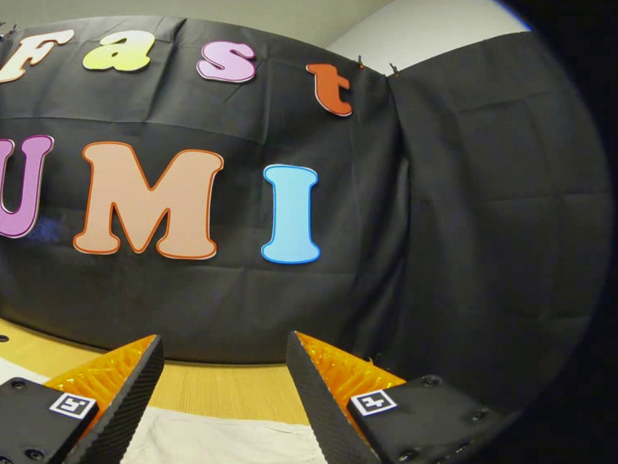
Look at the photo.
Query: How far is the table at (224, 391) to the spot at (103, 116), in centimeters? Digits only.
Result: 83.5
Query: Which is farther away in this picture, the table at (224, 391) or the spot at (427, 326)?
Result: spot at (427, 326)
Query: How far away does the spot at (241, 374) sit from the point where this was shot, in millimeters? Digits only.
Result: 588
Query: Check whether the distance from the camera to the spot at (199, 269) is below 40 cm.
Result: nope
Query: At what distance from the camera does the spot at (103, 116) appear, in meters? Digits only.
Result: 0.458
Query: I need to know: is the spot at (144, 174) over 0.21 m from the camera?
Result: yep
